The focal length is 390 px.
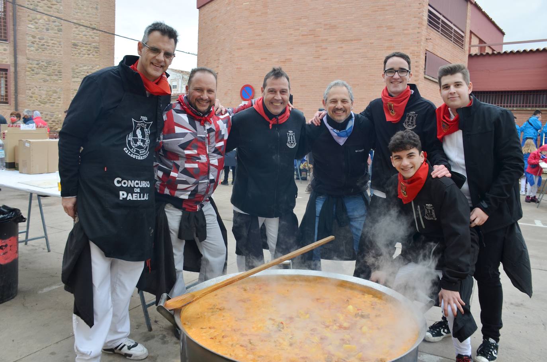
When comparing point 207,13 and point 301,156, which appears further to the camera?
point 207,13

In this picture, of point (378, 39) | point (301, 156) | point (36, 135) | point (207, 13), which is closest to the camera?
point (301, 156)

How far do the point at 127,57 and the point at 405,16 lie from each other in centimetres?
1349

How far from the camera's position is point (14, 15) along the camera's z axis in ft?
58.5

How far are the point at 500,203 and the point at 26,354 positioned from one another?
3425 millimetres

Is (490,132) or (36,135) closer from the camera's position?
(490,132)

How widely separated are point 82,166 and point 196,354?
52.9 inches

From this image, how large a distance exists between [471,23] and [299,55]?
32.8ft

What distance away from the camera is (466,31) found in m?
17.6

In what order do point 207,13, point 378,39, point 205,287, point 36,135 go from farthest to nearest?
1. point 207,13
2. point 378,39
3. point 36,135
4. point 205,287

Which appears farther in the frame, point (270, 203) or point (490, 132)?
point (270, 203)

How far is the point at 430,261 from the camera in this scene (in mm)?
2672

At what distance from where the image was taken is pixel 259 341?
1975 mm

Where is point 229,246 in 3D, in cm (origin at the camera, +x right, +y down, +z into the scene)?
(-62, 93, 554)

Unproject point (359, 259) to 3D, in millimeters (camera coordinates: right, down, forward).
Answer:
(712, 656, 3229)

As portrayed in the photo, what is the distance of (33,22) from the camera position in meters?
18.4

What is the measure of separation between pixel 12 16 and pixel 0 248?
753 inches

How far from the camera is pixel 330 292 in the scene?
2.55m

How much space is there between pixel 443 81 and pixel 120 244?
7.76 feet

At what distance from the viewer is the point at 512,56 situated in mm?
17156

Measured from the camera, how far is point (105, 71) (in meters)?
2.34

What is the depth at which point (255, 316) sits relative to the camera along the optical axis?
2.24 metres

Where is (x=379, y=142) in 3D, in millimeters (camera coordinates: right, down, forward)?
(870, -316, 3203)
